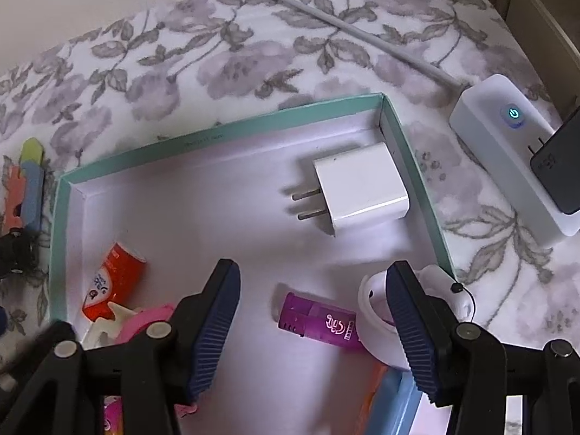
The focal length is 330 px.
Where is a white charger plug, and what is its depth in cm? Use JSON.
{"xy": [362, 186], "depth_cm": 17.1}
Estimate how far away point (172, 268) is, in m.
0.19
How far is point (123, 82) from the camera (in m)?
0.26
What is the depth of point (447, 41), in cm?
25.3
